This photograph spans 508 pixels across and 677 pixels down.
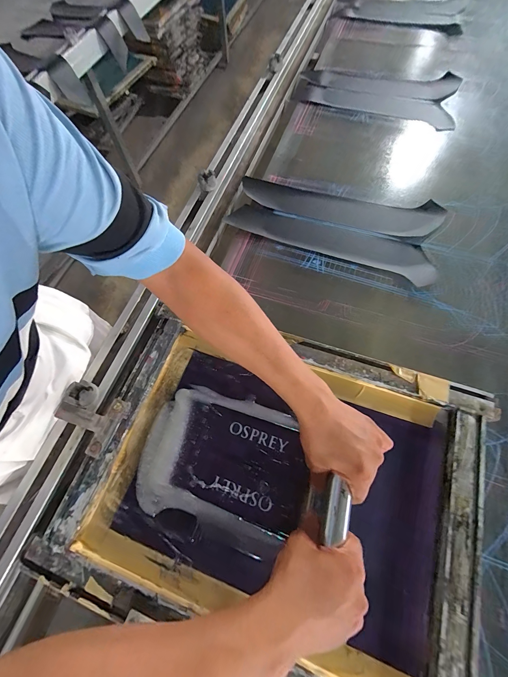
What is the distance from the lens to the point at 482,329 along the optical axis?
0.507 metres

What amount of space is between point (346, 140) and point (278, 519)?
881 mm

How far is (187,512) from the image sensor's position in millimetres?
412

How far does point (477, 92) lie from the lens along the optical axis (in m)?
0.786

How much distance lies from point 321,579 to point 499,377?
0.421m

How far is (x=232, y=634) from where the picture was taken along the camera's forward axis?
0.226 metres

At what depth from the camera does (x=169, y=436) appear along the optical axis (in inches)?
17.65

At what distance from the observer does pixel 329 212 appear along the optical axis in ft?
2.054

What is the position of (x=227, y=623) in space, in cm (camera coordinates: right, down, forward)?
(-2.1, 22.5, 23.1)

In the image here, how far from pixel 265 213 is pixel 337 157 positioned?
0.924 feet

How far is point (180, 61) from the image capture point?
1806 millimetres

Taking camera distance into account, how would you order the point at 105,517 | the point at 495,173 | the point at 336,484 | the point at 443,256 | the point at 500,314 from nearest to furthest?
the point at 336,484 → the point at 105,517 → the point at 500,314 → the point at 443,256 → the point at 495,173

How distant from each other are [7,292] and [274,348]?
247 mm

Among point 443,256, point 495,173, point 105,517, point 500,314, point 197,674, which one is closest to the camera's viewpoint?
point 197,674

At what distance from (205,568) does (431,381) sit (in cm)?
41.7

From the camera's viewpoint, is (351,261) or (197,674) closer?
(197,674)

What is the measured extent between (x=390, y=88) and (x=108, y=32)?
100.4 cm

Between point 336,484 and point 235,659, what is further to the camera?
point 336,484

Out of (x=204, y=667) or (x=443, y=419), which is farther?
(x=443, y=419)

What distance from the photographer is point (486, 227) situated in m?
0.592

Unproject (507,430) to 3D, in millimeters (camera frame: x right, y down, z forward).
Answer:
(379, 138, 438)

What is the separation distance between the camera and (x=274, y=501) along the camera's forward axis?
16.25 inches

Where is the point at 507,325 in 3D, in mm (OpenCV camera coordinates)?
(443, -23, 506)
